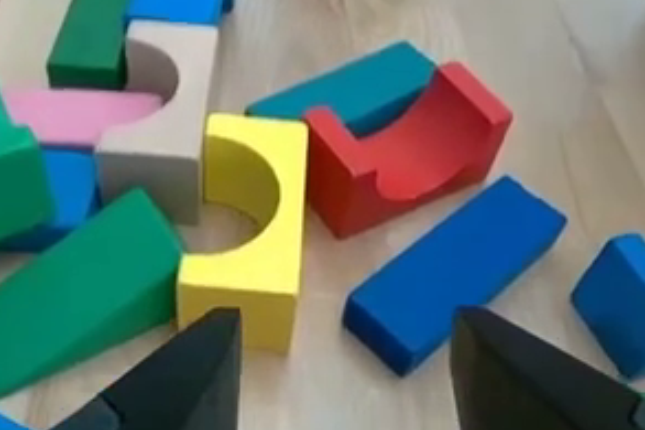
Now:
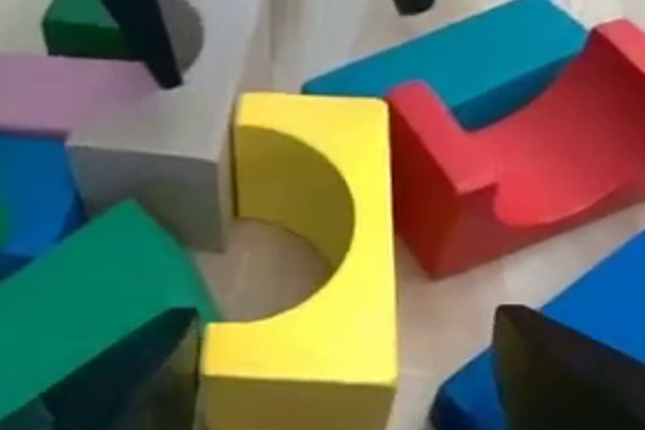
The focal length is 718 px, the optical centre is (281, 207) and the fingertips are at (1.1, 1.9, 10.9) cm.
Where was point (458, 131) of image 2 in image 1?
[352, 139]
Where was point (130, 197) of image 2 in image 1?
[138, 186]
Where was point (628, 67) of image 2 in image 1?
[458, 94]
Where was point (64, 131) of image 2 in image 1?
[91, 142]
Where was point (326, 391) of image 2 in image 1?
[258, 297]
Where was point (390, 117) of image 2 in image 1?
[308, 132]
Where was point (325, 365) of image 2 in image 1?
[257, 282]
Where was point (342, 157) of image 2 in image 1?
[275, 158]
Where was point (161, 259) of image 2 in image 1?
[161, 229]
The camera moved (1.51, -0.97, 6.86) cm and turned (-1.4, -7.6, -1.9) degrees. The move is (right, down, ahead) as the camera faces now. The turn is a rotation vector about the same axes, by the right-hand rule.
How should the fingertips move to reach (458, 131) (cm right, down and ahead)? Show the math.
Match in image 1: (352, 139)
Lens distortion: small
Corrected for the turn = (352, 139) rotated by (1.4, 7.6, 1.9) degrees = (453, 124)
Parallax in y = 124 - 131 = -7 px, too small to triangulate
Estimated depth ≈ 13.4 cm
Right of the camera = (x - centre x) × depth / focal length = (458 - 281) × 13.4 / 718 = 3.3 cm
Down from the camera = (y - centre y) × depth / focal length = (131 - 207) × 13.4 / 718 = -1.4 cm
Offset = (right, down, depth) - fingertips = (3.3, -1.4, 13.4) - (1.1, 1.9, 10.9) = (2.2, -3.3, 2.5) cm
Would closing now pinch that exact spot? no
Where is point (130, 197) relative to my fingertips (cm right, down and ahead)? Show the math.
Match in image 1: (138, 186)
Lens distortion: small
Corrected for the turn = (138, 186) rotated by (1.4, 7.6, 1.9) degrees = (236, 166)
Parallax in x = 236 - 130 = 106 px
Pixels from centre = 236 - 281 = -45 px
Depth = (focal length × move right - pixels from centre × move ahead) / parallax = (718 × 1.51 - (-45) × 6.86) / 106 = (1084.18 - (-308.7)) / 106 = 1392.88 / 106 = 13.1 cm
Right of the camera = (x - centre x) × depth / focal length = (130 - 281) × 13.1 / 718 = -2.8 cm
Down from the camera = (y - centre y) × depth / focal length = (197 - 207) × 13.1 / 718 = -0.2 cm
Offset = (right, down, depth) - fingertips = (-2.8, -0.2, 13.1) - (1.1, 1.9, 10.9) = (-3.9, -2.1, 2.2) cm
Would closing now pinch that exact spot? no
